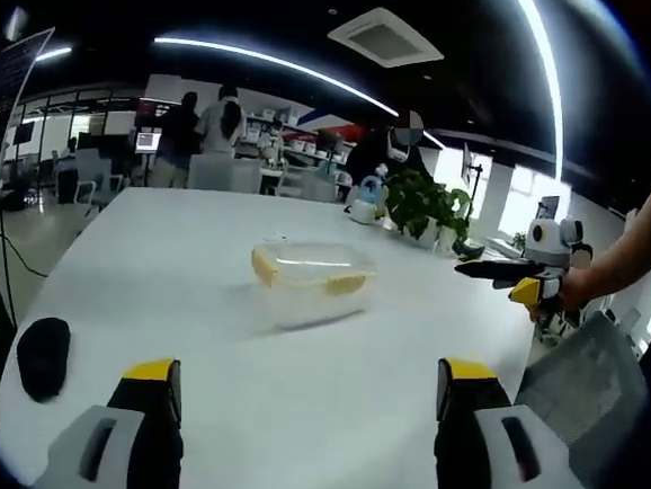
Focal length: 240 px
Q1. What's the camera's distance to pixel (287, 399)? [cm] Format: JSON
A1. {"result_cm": 18.0}

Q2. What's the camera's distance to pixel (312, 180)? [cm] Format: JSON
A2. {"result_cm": 294.5}

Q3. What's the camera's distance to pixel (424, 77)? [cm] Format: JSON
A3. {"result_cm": 293.9}

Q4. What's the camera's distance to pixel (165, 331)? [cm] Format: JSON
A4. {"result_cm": 20.5}

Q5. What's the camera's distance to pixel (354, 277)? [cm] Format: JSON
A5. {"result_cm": 29.8}

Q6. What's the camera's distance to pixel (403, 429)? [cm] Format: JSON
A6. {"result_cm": 16.5}

